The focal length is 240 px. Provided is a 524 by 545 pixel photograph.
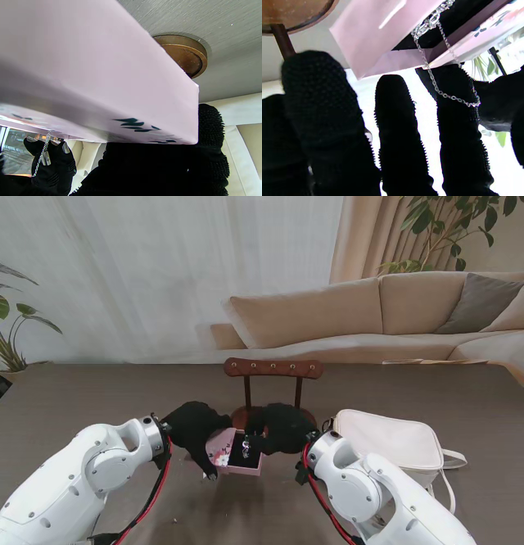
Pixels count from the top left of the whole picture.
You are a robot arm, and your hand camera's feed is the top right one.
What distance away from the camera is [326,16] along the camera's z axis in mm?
304

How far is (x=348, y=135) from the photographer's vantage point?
0.065 m

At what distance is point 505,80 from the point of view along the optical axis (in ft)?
0.578

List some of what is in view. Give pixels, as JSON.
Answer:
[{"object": "silver necklace", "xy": [434, 18]}]

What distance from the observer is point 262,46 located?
31.8 cm

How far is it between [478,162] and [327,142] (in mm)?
66

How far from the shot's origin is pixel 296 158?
0.074 metres

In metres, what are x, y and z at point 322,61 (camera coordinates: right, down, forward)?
(-0.019, -0.010, 0.065)

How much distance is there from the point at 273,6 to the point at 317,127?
0.769 ft

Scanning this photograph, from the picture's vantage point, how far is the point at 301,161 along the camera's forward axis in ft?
0.250

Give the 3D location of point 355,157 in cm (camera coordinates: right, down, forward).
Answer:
(-1.1, 1.7, 6.7)

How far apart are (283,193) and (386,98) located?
0.166 ft

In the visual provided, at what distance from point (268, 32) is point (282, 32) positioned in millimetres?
18

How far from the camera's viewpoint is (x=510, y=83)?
17.2 cm

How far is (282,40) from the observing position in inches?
11.03
